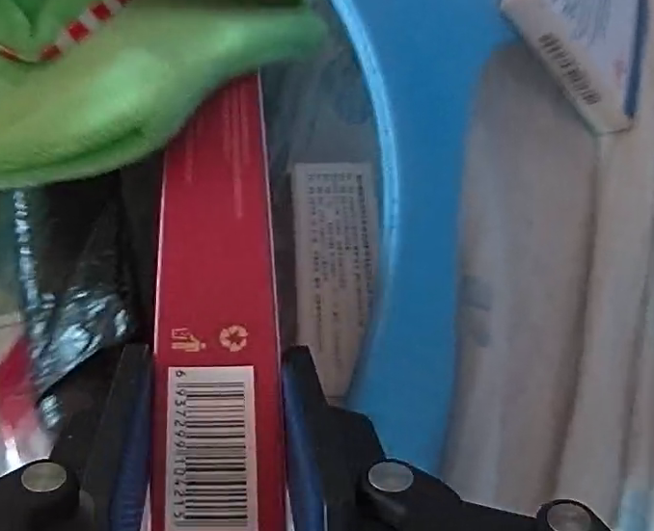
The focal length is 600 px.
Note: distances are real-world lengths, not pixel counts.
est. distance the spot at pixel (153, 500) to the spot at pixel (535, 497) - 118 millimetres
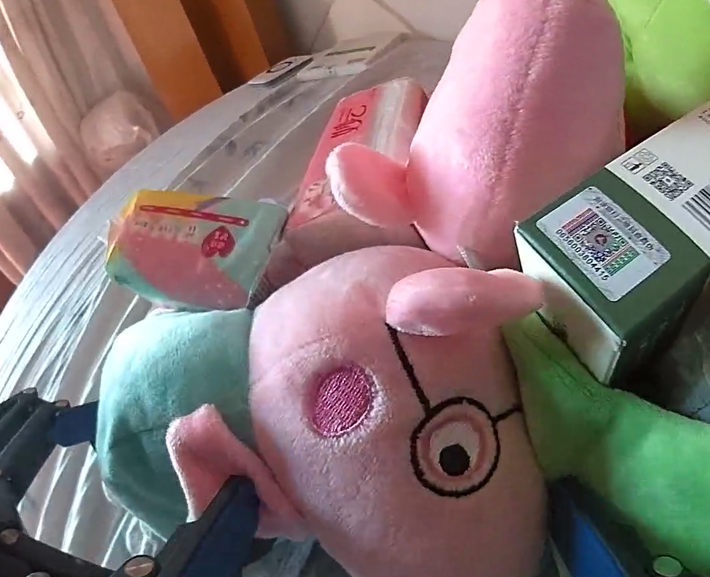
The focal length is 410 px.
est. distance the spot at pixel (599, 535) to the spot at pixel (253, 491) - 85 millimetres
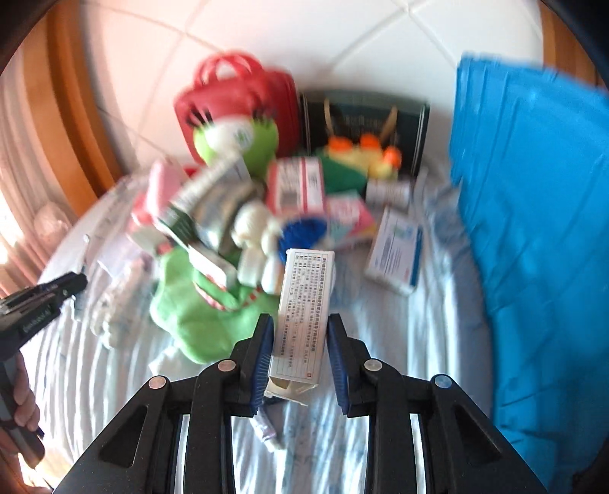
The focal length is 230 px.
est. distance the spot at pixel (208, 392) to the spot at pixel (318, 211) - 241 millimetres
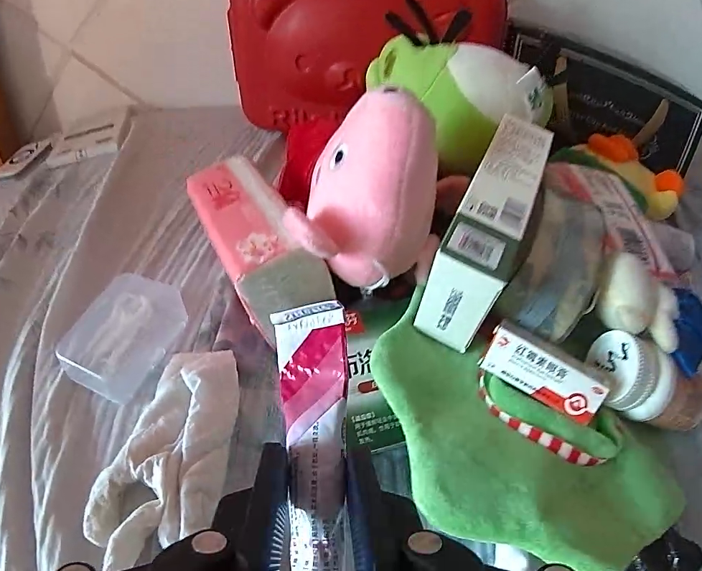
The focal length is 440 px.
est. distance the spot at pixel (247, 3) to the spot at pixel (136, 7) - 247 millimetres
